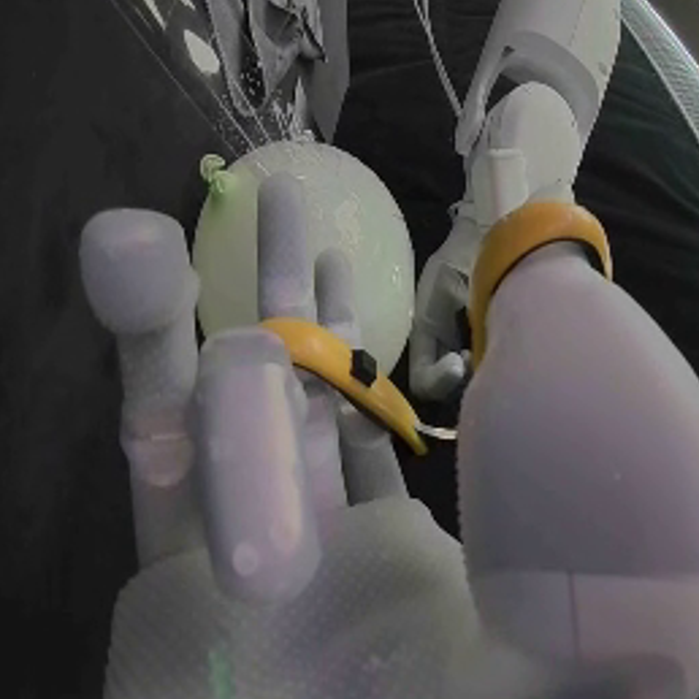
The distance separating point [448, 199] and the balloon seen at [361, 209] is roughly 34 in.
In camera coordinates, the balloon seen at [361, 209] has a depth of 8 in.
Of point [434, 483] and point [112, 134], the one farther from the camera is point [434, 483].
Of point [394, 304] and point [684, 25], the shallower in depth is point [394, 304].
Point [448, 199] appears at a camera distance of 39 in.
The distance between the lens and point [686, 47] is 44 in.
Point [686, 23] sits 42 in from the camera.
